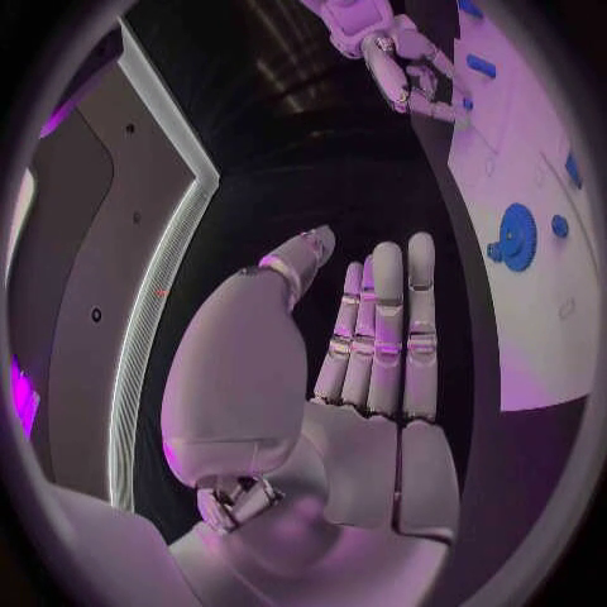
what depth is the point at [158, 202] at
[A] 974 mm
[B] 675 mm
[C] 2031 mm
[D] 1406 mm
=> [A]
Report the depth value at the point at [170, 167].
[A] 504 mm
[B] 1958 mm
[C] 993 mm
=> [C]
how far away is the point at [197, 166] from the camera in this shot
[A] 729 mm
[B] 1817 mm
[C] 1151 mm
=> [C]
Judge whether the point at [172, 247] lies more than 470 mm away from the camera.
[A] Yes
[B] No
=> [A]
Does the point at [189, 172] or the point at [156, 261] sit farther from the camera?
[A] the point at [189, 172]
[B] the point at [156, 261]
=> [A]
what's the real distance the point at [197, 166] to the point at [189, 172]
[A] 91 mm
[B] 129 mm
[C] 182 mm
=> [A]
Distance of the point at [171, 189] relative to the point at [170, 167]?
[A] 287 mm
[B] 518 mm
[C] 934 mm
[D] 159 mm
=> [D]
